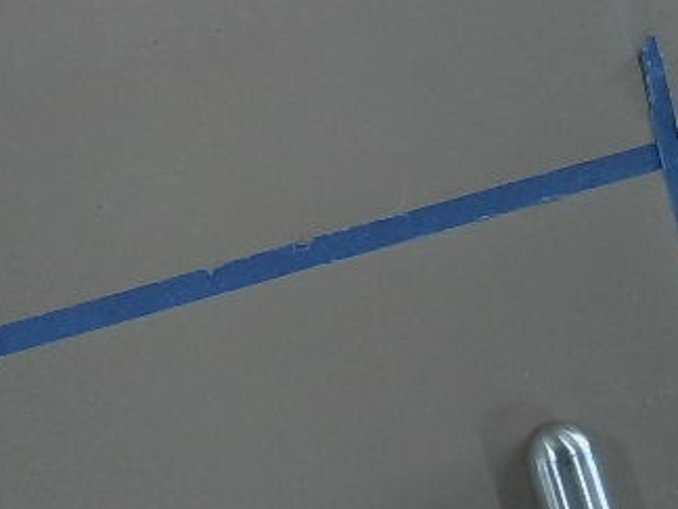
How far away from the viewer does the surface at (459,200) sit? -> Approximately 0.334 m.
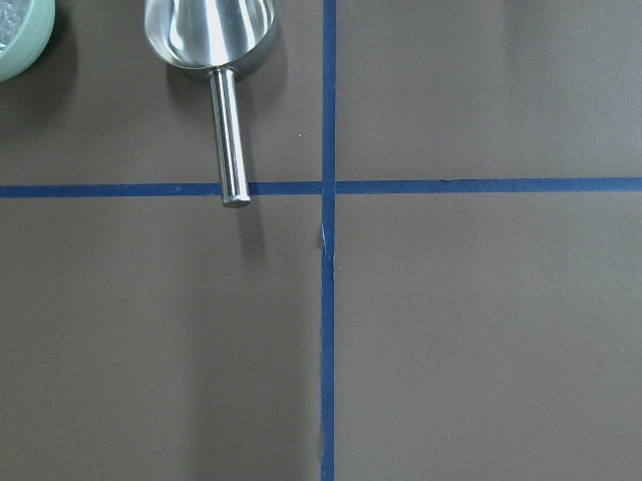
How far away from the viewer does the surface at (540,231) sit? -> Approximately 0.342 m.
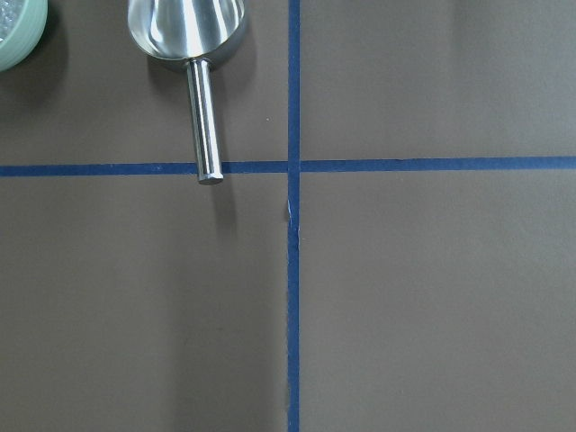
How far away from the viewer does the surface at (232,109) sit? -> Approximately 0.361 m.
